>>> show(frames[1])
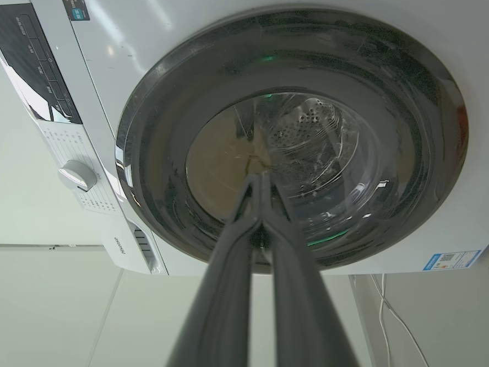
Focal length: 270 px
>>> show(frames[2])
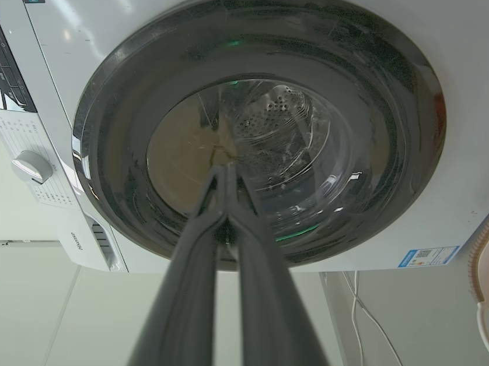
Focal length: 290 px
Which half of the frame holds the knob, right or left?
Left.
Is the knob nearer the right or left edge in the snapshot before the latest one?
Left.
